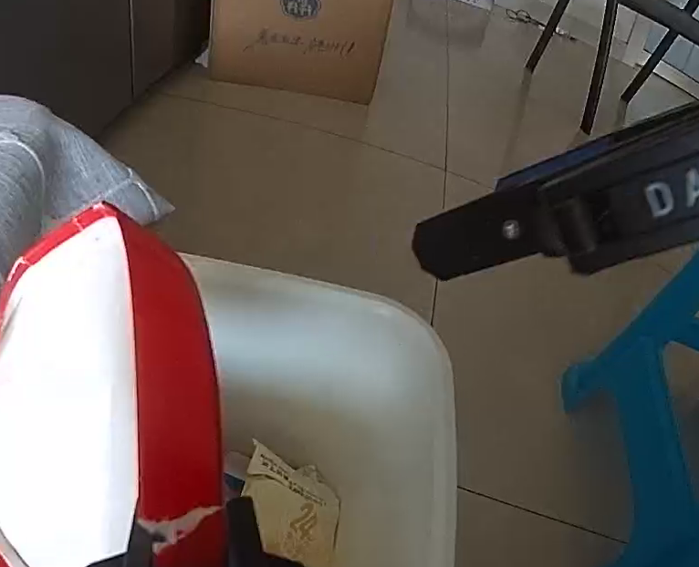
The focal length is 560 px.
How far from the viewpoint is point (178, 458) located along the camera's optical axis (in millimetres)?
94

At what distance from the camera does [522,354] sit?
70.3 cm

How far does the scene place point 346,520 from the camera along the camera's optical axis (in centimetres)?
36.6

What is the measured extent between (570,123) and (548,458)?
1.068 metres

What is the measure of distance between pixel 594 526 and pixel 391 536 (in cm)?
40.2

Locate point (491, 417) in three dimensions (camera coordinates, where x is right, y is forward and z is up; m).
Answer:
(0.167, 0.615, -0.145)

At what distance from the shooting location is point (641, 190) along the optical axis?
9.6cm

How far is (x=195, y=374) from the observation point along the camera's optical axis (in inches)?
4.14

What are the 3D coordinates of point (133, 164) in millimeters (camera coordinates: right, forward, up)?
(-307, 774, 184)

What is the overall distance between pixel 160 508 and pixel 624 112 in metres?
1.880

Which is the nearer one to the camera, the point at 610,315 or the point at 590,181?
the point at 590,181

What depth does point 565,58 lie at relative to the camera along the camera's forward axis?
1938 millimetres

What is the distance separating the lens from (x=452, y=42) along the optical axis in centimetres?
160.4

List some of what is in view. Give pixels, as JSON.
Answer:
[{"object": "squashed instant-noodle bowl", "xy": [88, 418]}]

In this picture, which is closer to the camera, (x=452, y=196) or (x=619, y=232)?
(x=619, y=232)

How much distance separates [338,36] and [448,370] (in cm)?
86.5

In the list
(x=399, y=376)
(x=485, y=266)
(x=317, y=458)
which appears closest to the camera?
(x=485, y=266)

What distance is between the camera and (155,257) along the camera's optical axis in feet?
0.393
